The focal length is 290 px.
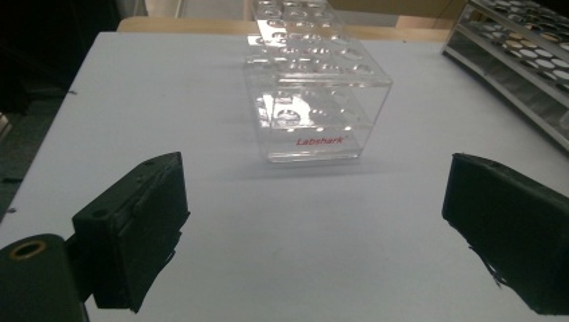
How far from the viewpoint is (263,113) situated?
0.860 ft

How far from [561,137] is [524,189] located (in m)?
0.296

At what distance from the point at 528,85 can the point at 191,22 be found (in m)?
0.437

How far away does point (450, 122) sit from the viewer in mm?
295

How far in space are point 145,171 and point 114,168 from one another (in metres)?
0.147

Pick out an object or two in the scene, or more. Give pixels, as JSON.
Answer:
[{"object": "clear rack", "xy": [316, 106]}]

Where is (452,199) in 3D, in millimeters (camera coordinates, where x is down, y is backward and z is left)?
(12, -93, -54)

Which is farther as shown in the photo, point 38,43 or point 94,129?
point 38,43

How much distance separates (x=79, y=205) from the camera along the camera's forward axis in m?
0.179

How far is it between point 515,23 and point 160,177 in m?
0.400

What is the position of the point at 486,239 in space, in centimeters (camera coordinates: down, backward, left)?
(2.2, -8.1, -5.7)

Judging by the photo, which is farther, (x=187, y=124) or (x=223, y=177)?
(x=187, y=124)

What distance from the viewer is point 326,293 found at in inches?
6.38

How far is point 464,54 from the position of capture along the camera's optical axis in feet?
1.233

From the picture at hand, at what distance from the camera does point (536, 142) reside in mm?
291

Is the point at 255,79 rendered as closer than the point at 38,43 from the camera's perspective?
Yes

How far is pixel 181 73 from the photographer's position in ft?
0.975

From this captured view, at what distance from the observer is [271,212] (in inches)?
7.64
